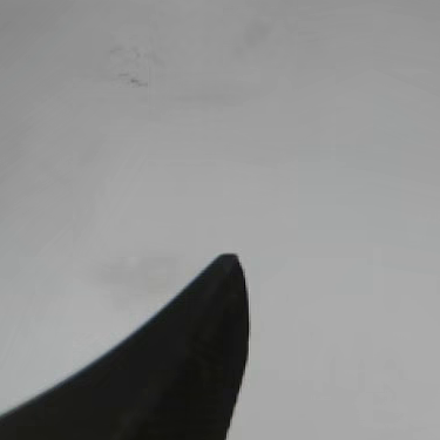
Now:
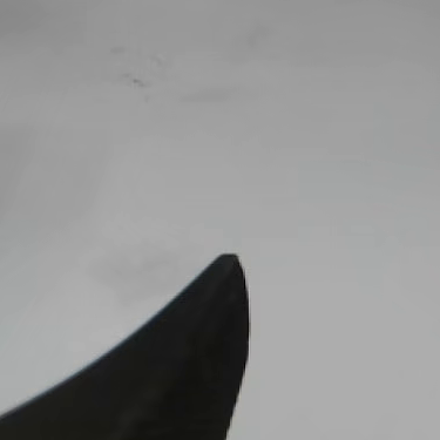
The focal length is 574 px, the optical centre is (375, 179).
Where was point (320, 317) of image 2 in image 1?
[320, 317]
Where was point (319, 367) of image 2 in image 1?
[318, 368]
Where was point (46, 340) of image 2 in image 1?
[45, 341]
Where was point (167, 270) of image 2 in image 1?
[166, 270]
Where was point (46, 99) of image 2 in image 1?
[45, 98]
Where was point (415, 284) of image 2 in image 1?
[415, 284]
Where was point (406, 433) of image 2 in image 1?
[405, 434]
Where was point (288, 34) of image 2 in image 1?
[287, 33]
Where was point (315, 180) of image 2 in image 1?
[314, 179]
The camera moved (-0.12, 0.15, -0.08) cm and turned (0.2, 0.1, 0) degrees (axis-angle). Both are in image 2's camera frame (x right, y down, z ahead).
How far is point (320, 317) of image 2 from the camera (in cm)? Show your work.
Match in image 1: (320, 317)
Lens distortion: small
With the camera's turn undone = (320, 317) rotated by (-0.2, -0.1, 0) degrees = (319, 319)
Shift in y = 319 - 317 = 2 px, too small to triangulate
Depth by eye ≈ 33.5 cm
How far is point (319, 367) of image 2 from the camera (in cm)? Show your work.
Match in image 1: (318, 368)
Lens distortion: small
With the camera's turn undone = (318, 368) rotated by (-0.2, -0.1, 0) degrees = (317, 370)
Shift in y = 370 - 367 = 3 px, too small to triangulate
Depth by eye ≈ 31.8 cm
